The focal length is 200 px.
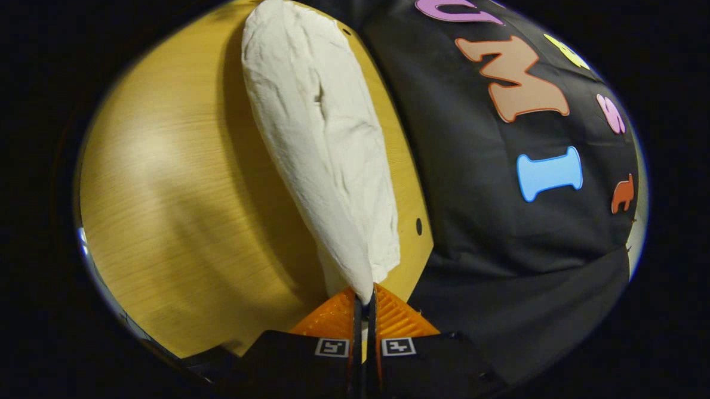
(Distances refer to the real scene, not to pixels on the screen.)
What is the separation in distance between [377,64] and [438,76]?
0.251m

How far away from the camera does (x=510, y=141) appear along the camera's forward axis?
1.468ft

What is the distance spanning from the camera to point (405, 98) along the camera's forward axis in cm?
59.3

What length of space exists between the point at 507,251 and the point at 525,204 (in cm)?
24.0

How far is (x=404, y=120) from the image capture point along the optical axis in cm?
63.0

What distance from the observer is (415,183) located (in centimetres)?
60.3

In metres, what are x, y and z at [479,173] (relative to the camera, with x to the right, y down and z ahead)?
(0.423, -0.106, 0.546)

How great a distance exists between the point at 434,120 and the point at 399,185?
0.336 metres

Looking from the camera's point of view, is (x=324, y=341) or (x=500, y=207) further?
(x=500, y=207)

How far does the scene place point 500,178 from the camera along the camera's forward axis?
1.673ft

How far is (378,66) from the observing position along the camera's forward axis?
58.2 centimetres

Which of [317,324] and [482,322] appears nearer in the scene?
[317,324]

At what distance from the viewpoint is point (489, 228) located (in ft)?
1.889

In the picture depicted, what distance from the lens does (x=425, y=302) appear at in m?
0.666

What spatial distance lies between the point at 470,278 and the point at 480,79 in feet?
2.937

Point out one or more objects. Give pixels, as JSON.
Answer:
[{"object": "trousers", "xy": [321, 135]}, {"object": "bench", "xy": [172, 195]}]

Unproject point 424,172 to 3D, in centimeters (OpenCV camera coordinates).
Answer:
(25.2, -11.2, 65.3)
